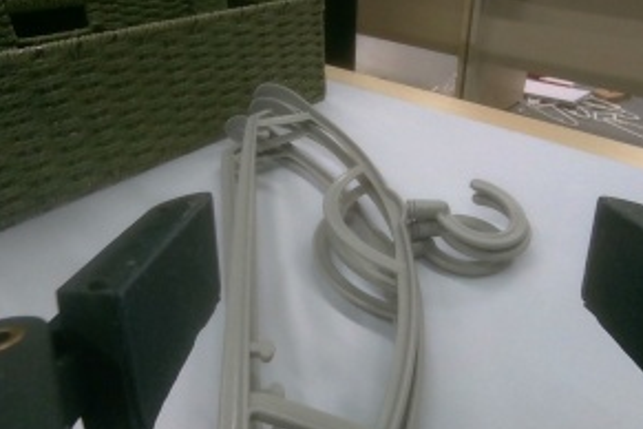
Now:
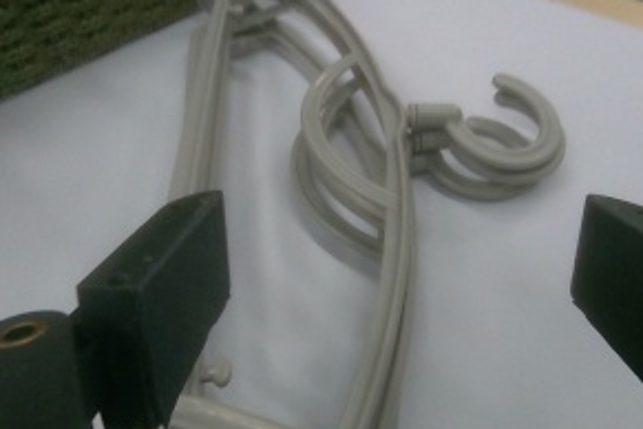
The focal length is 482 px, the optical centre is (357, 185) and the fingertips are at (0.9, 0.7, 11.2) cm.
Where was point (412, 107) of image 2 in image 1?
[410, 202]
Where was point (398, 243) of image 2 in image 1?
[410, 297]
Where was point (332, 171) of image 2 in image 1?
[351, 245]
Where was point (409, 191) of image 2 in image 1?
[414, 263]
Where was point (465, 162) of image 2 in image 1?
[453, 245]
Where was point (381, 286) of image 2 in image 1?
[398, 329]
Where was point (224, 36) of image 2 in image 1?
[255, 152]
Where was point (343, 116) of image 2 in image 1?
[352, 214]
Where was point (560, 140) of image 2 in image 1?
[526, 226]
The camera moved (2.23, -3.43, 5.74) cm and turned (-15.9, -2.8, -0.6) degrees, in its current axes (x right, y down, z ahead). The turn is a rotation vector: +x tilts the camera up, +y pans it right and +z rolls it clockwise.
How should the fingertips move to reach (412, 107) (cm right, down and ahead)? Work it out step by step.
Match in image 1: (410, 202)
Lens distortion: small
Corrected for the turn = (410, 202) rotated by (15.9, 2.8, 0.6) degrees = (437, 66)
Shift in y = 66 − 107 = -41 px
Pixels from centre = 66 − 185 = -119 px
Depth = (focal length × move down − pixels from centre × move ahead) / shift = (482 × (-3.43) − (-119) × 5.74) / (-41) = (-1653.26 − (-683.06)) / (-41) = -970.2 / (-41) = 23.7 cm
Right of the camera = (x − centre x) × depth / focal length = (412 − 357) × 23.7 / 482 = 2.7 cm
Down from the camera = (y − centre y) × depth / focal length = (107 − 185) × 23.7 / 482 = -3.8 cm
From the fingertips = (right, down, depth) − fingertips = (2.7, -3.8, 23.7) − (0.9, 0.7, 11.2) = (1.8, -4.5, 12.5) cm
Would the fingertips close on that exact spot? no
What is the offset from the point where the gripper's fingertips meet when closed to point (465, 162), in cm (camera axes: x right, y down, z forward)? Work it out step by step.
Match in image 1: (453, 245)
Lens distortion: small
Corrected for the turn = (453, 245) rotated by (15.9, 2.8, 0.6) degrees = (478, 111)
Shift in y = 111 − 162 = -51 px
Pixels from centre = 111 − 185 = -74 px
Depth = (focal length × move down − pixels from centre × move ahead) / shift = (482 × (-3.43) − (-74) × 5.74) / (-51) = (-1653.26 − (-424.76)) / (-51) = -1228.5 / (-51) = 24.1 cm
Right of the camera = (x − centre x) × depth / focal length = (465 − 357) × 24.1 / 482 = 5.4 cm
Down from the camera = (y − centre y) × depth / focal length = (162 − 185) × 24.1 / 482 = -1.2 cm
From the fingertips = (right, down, depth) − fingertips = (5.4, -1.2, 24.1) − (0.9, 0.7, 11.2) = (4.5, -1.9, 12.9) cm
Would the fingertips close on that exact spot? no
